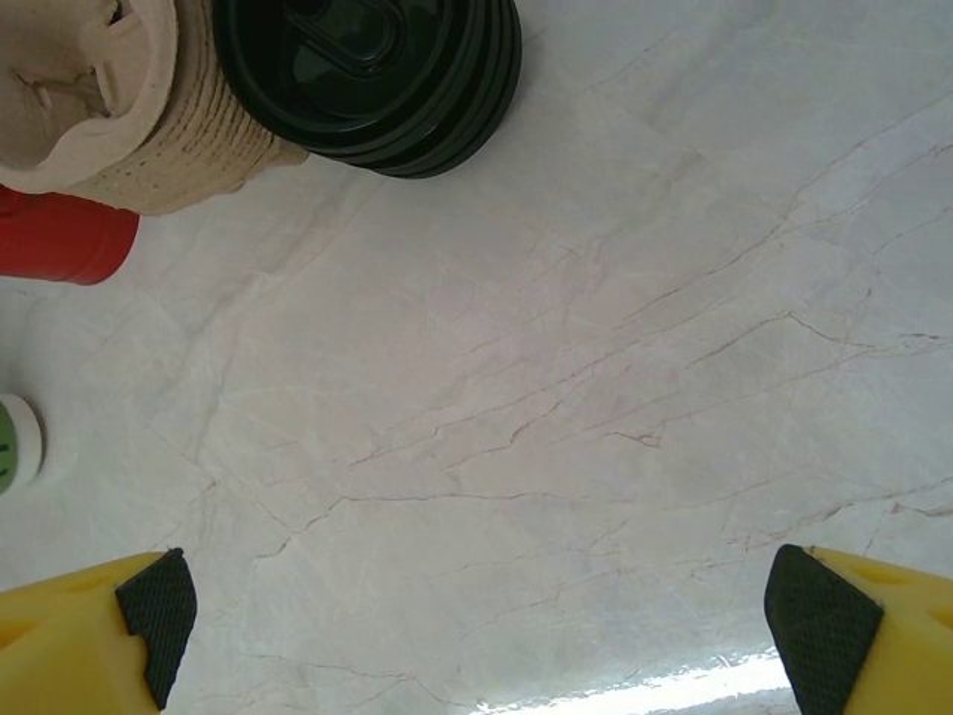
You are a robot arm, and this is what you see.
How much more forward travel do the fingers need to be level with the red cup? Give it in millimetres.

Around 232 millimetres to go.

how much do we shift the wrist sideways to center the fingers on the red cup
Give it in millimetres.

Approximately 212 millimetres left.

